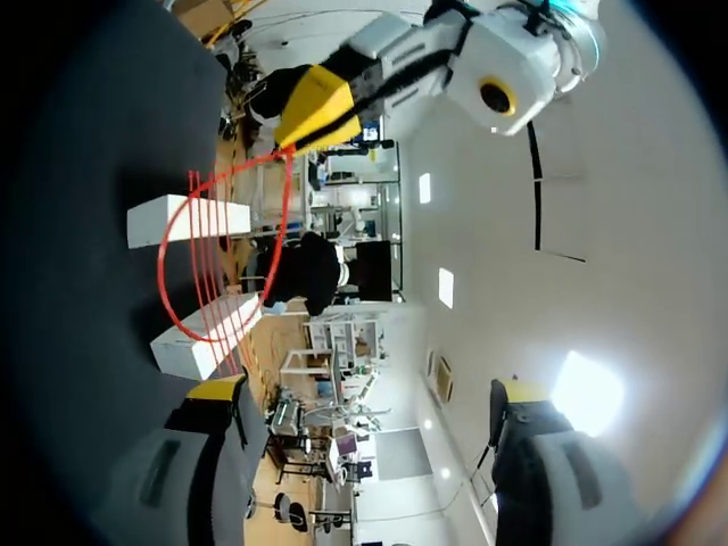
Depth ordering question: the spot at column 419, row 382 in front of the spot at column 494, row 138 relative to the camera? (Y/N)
N.

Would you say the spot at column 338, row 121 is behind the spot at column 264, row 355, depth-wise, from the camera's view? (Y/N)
N.

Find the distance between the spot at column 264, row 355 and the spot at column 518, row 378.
Approximately 2.78 metres.

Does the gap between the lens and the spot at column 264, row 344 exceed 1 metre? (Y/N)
Y.

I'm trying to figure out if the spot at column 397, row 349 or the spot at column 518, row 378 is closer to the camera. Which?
The spot at column 518, row 378.

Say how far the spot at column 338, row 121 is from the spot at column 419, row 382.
Approximately 5.98 metres.

